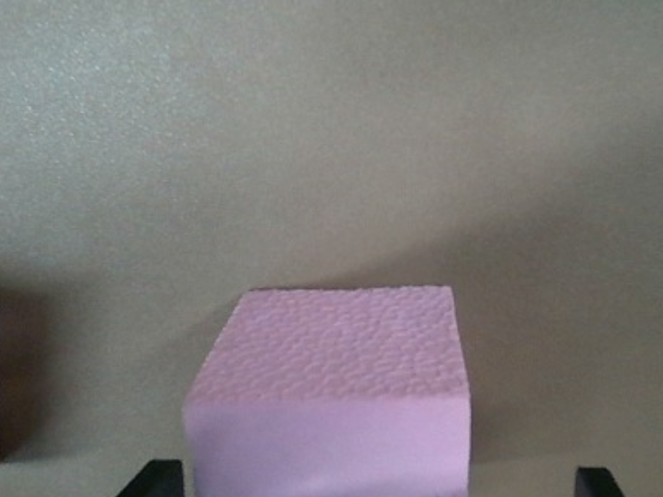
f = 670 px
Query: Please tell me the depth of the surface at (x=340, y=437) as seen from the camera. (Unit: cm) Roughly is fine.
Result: ~14 centimetres
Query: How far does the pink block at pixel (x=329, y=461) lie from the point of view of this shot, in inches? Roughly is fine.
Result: ~6 inches
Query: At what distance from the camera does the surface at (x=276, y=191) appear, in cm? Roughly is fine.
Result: ~19 centimetres
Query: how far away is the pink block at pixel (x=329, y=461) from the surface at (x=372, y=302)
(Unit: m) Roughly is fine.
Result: ~0.05 metres
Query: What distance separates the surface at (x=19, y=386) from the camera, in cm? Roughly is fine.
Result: ~21 centimetres
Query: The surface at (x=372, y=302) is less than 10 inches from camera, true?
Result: Yep
